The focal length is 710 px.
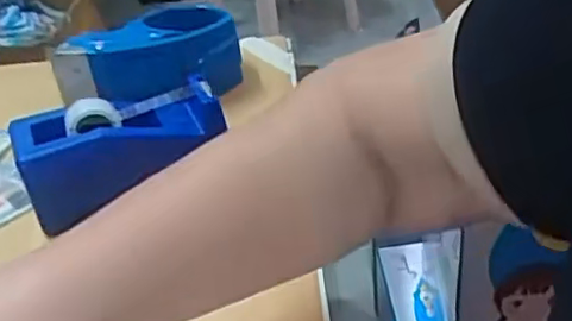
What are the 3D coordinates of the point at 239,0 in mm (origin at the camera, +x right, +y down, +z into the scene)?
(-139, -487, 2219)

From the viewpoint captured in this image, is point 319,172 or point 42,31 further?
point 42,31

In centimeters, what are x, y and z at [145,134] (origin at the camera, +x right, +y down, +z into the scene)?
(-9.9, -1.8, 51.8)

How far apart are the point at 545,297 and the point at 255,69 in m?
0.389

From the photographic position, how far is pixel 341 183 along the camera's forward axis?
0.357 meters

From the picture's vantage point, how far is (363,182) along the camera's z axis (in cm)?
36.0

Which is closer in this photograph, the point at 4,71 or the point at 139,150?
the point at 139,150

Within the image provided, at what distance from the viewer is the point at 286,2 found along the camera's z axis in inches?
83.89

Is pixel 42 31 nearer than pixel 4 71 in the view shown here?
No

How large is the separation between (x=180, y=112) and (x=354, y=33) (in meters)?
1.460

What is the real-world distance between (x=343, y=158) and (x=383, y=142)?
0.022 metres

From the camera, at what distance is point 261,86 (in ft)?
2.248

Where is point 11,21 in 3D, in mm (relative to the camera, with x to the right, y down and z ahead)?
(-518, -261, 1405)

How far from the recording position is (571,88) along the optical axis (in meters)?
0.294

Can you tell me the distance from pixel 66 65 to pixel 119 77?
0.142ft

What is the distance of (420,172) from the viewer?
1.136 feet

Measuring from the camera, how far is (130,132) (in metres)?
0.514

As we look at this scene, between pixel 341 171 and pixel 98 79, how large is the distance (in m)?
0.331

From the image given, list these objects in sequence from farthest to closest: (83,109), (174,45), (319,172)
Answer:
(174,45) → (83,109) → (319,172)

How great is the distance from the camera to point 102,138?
1.660 feet

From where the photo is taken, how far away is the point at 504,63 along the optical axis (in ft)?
0.991

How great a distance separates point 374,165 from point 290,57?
370mm

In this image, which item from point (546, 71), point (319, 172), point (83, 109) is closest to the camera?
point (546, 71)
